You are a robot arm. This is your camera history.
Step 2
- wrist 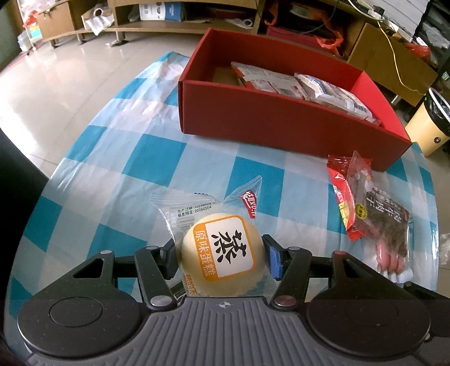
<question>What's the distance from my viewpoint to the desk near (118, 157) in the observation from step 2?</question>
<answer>Around 8.2 inches.</answer>
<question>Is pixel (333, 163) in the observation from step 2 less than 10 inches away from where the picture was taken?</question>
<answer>Yes.</answer>
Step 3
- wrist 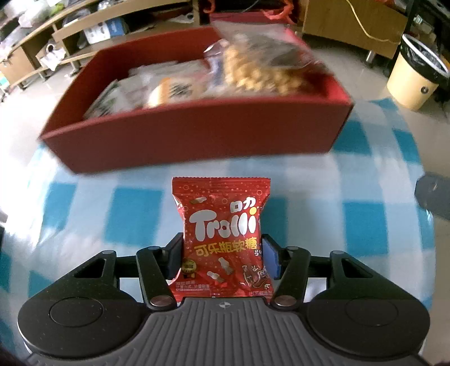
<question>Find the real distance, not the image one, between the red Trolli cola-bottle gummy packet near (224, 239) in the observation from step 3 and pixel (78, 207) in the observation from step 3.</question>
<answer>Around 6.1 inches.</answer>
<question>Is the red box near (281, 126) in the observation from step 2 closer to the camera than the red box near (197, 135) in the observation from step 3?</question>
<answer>No.</answer>
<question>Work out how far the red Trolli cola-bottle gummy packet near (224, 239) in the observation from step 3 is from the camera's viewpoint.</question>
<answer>Around 5.4 inches.</answer>
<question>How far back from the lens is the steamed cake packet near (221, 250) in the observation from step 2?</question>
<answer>Around 4.2 inches.</answer>
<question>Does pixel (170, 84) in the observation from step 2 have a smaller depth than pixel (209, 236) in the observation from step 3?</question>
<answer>No.</answer>
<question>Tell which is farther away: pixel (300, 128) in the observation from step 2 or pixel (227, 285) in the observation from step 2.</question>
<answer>Pixel (300, 128) in the observation from step 2.</answer>
